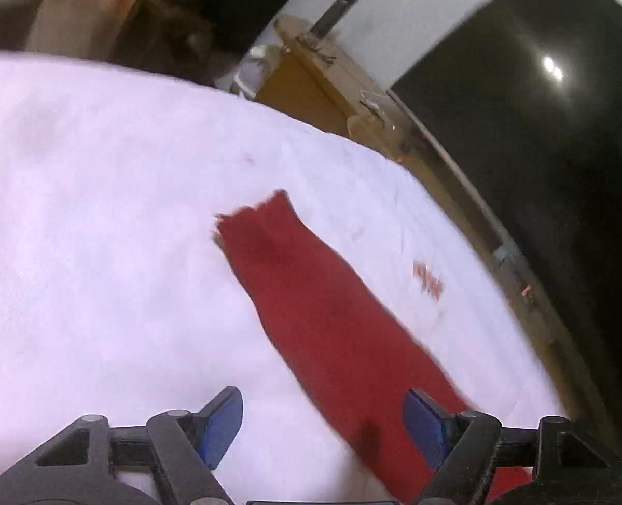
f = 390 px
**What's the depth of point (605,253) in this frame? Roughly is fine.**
I'd say 69 centimeters.

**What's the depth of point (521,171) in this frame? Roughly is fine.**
I'd say 81 centimeters.

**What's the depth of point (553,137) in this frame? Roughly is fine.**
I'd say 75 centimeters.

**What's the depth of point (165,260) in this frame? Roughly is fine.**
I'd say 15 centimeters.

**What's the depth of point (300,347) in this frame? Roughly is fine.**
I'd say 17 centimeters.

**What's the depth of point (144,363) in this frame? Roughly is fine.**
I'd say 12 centimeters.

